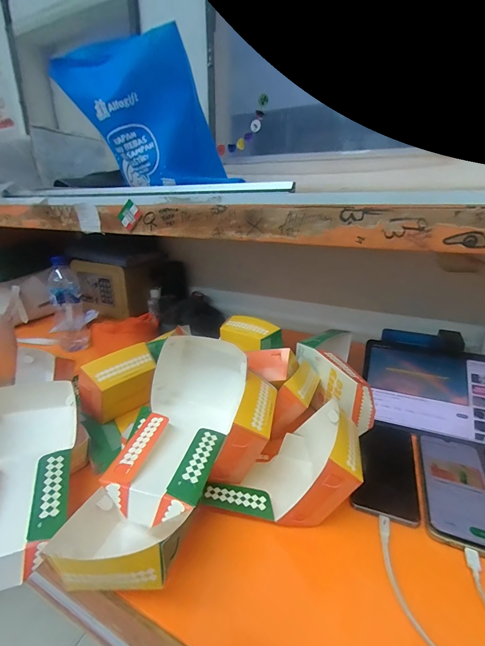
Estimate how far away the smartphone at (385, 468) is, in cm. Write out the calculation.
Edge pixels: (390, 426), (390, 519)
True size parallel to the image plane: about 13.0 cm
Size in pixels = 519 - 426 = 93 px
Focal length: about 320 px
Depth = focal length * true size / size in pixels = 320 * 13.0 / 93 = 44.7 cm
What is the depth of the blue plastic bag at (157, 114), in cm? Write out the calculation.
Edge pixels: (50, 61), (242, 181)
True size parallel to the image plane: about 40.9 cm
Size in pixels = sqrt((242 - 50)^2 + (181 - 61)^2) = 226 px
Depth = focal length * true size / size in pixels = 320 * 40.9 / 226 = 57.9 cm
